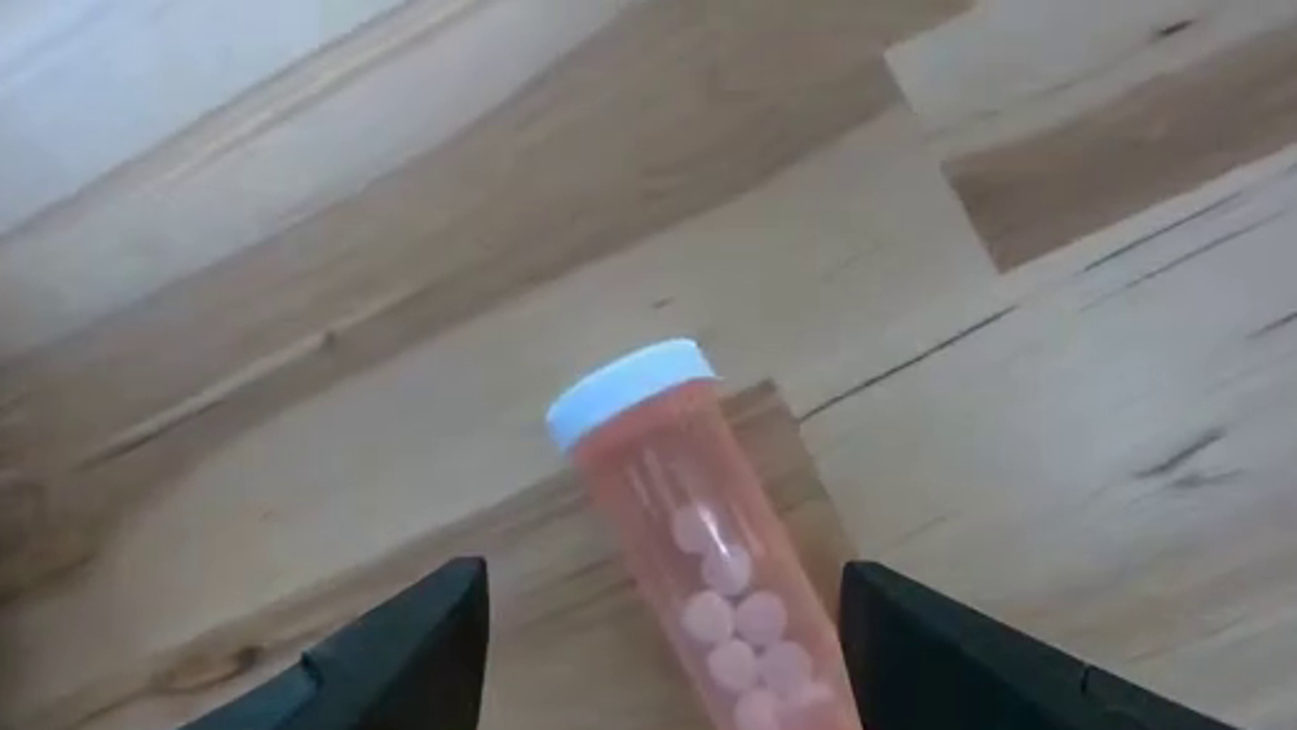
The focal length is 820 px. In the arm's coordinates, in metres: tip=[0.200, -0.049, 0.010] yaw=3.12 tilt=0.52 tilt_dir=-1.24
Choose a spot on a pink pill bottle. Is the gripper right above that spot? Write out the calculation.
Pink pill bottle: pixel (706, 603)
Where the gripper would land: (689, 597)
Error right in the image ≈ 0.003 m
Error up in the image ≈ -0.001 m
Image right, in the arm's axes = (cos(yaw), sin(yaw)) = (cos(3.12), sin(3.12)) = (-1.000, 0.022)
Image up, in the arm's axes = (-sin(yaw), cos(yaw)) = (-0.022, -1.000)
Move = error right × image right + error up × image up = 0.003 × (-1.000, 0.022) + (-0.001) × (-0.022, -1.000) = (-0.003, 0.001) m
New position = tip + move = (0.200, -0.049) + (-0.003, 0.001) = (0.197, -0.048) m
Distance to move = √((-0.003)² + 0.001²) = 0.003 m
Lined up (within 0.02 m)? 0.003 < 0.02, so yes
